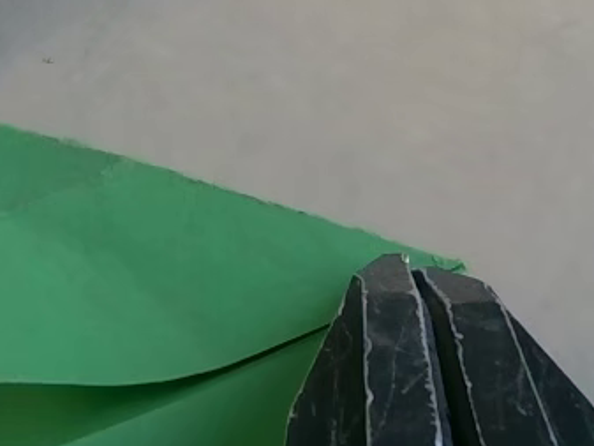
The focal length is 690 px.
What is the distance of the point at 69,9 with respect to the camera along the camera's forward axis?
14.9 cm

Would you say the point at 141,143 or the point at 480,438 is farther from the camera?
the point at 141,143

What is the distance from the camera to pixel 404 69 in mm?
133

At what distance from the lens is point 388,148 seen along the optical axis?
123mm

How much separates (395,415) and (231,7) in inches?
4.19

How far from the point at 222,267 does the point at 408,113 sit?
0.046 metres

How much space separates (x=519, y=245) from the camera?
0.364 feet

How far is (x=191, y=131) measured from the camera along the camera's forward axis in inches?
5.03

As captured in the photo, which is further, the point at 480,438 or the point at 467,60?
the point at 467,60

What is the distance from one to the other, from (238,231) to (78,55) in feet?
0.184

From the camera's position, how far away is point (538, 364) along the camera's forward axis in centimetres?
6.8

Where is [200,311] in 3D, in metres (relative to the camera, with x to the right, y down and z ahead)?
(-0.014, 0.013, 0.105)

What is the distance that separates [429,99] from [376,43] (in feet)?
0.058

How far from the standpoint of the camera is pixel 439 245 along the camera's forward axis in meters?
0.112

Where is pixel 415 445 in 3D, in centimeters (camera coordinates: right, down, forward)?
(1.0, 1.9, 6.0)

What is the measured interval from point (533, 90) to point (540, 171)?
0.065 ft

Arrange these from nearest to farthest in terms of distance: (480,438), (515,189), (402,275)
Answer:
(480,438) < (402,275) < (515,189)

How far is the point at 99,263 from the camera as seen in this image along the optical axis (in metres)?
0.112

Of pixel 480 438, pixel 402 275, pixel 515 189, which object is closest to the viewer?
pixel 480 438

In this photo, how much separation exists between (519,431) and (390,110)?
78 mm

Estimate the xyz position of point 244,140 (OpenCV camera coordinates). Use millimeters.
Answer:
(-9, -15, 126)

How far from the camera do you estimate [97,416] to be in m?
0.094

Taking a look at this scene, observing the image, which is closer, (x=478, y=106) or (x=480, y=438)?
(x=480, y=438)
